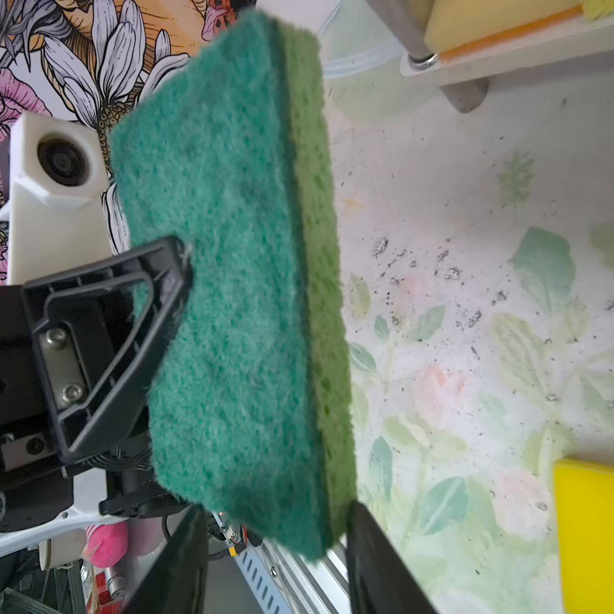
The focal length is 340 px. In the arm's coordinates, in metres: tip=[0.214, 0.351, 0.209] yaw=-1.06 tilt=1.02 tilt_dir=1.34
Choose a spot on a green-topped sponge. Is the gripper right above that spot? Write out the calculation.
Green-topped sponge: at (219, 150)
Going straight down, the gripper lands at: (278, 517)
Offset right in the picture: about 0.012 m, after correcting for the viewing angle (in raw pixels, the point is left of the landing spot)
Offset up in the picture: about 0.084 m
Picture right, in the arm's axes = (cos(yaw), sin(yaw)) = (cos(-1.06), sin(-1.06)) = (0.489, -0.872)
Picture up, in the arm's axes = (-sin(yaw), cos(yaw)) = (0.872, 0.489)
Move = offset right * picture right + offset up * picture up = 0.012 * (0.489, -0.872) + 0.084 * (0.872, 0.489) = (0.079, 0.031) m
Goal = tip + move = (0.214, 0.351) + (0.079, 0.031) = (0.293, 0.382) m
Length of the move = sqrt(0.079^2 + 0.031^2) = 0.085 m
Lined up (within 0.02 m)? 0.085 >= 0.02, so no
